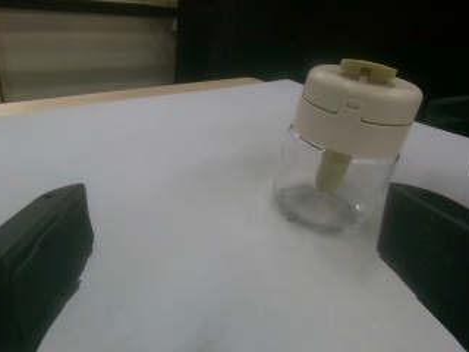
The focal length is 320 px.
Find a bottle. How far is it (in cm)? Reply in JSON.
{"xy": [358, 106], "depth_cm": 21.1}
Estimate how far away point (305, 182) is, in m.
0.247
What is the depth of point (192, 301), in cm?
18.1
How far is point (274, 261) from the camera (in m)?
0.218
